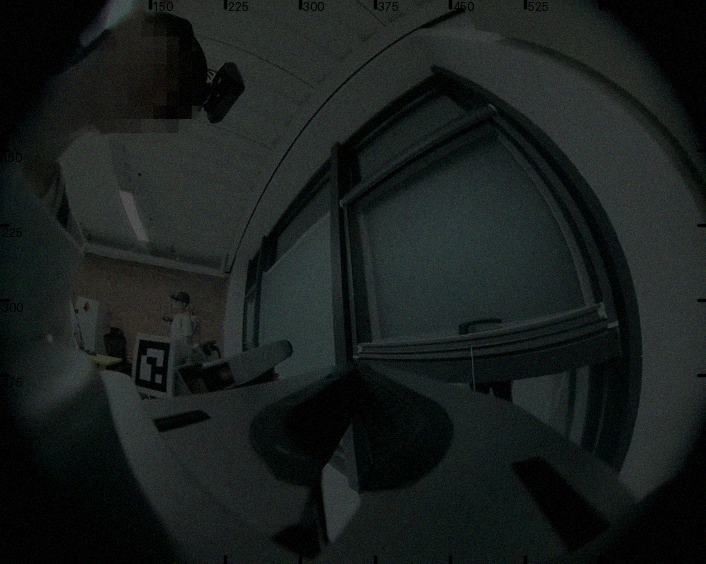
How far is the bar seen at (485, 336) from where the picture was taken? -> About 37.6 centimetres from the camera.
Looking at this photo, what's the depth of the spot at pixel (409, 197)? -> That's 68.9 centimetres.
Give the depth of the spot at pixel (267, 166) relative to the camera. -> About 142.6 centimetres.
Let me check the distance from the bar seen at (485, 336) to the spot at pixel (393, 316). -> ~35.0 centimetres
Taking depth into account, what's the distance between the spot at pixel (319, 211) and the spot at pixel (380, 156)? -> approx 70.0 centimetres
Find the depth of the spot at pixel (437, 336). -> The camera is 51.9 centimetres from the spot at pixel (437, 336).
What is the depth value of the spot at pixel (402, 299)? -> 64.6 centimetres or so.
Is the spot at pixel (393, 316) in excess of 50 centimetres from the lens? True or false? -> True.
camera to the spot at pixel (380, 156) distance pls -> Maybe 100.3 centimetres.
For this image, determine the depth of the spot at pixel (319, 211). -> About 141.2 centimetres.
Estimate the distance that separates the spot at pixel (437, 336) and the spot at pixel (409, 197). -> Around 59.4 centimetres.
